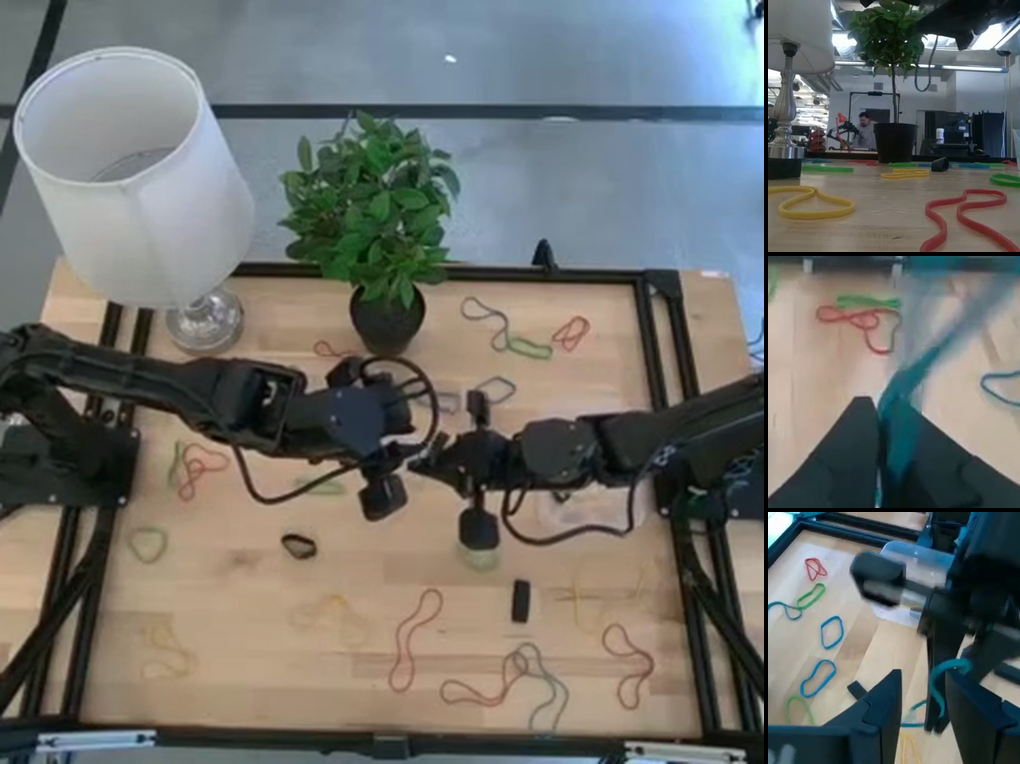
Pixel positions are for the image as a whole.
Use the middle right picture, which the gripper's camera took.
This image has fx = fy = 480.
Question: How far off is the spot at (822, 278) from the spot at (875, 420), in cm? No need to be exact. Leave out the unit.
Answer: 47

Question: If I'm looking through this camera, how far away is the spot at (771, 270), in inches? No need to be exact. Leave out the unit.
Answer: 21

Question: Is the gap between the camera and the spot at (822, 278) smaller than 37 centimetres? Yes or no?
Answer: no

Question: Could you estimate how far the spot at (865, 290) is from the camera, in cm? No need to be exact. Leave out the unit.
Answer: 54

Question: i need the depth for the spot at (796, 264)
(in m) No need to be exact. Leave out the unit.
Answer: 0.56

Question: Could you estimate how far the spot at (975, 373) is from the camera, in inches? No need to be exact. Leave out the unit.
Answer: 18

